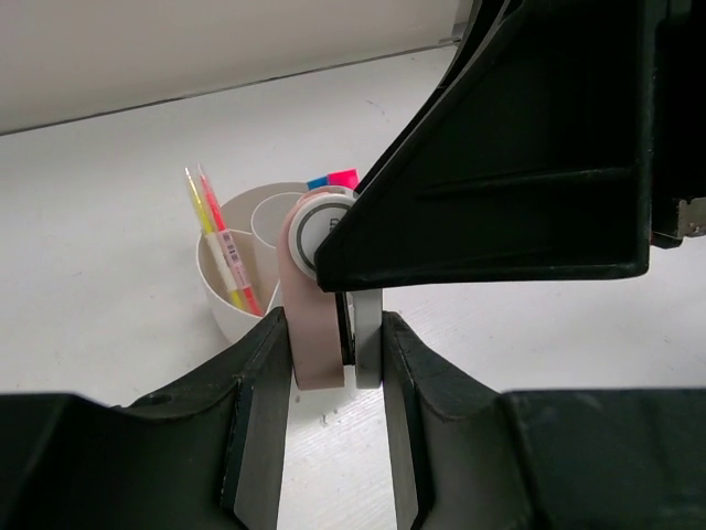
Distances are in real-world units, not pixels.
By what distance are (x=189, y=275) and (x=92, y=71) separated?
343mm

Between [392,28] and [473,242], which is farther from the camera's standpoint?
[392,28]

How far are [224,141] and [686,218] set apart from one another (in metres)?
0.554

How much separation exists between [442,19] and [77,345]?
0.796 m

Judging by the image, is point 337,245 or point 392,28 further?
point 392,28

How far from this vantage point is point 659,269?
487mm

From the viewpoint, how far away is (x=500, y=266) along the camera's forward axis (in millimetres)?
106

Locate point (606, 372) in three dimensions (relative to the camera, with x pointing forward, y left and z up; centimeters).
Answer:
(39.5, -23.1, -9.3)

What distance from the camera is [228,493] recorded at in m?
0.073

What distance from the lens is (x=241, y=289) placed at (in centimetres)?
33.9

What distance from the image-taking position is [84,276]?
41.4cm

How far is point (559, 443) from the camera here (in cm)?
3.2

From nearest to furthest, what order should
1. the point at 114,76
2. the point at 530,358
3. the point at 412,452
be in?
the point at 412,452, the point at 530,358, the point at 114,76

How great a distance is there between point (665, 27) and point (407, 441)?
3.85 inches

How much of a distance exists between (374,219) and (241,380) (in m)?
0.051

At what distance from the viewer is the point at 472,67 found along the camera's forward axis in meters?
0.097

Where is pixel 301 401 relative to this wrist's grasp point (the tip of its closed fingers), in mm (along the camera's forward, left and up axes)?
(205, 39, -90)

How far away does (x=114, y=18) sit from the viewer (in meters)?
0.527

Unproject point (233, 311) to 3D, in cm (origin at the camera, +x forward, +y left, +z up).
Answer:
(30.2, 8.6, -2.8)

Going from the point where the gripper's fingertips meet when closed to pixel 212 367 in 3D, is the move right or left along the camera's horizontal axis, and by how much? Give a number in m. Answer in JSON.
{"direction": "left", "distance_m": 0.025}

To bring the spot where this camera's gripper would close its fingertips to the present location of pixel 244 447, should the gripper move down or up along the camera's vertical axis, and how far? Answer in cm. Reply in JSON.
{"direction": "down", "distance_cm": 1.7}

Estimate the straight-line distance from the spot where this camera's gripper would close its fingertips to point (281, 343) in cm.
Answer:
3.2

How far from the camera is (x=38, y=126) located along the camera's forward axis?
563mm

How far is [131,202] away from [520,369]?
444 millimetres

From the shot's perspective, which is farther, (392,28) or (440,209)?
(392,28)

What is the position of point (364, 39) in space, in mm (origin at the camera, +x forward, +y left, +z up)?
(737, -15, 399)

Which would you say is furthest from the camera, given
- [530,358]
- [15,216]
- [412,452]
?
[15,216]
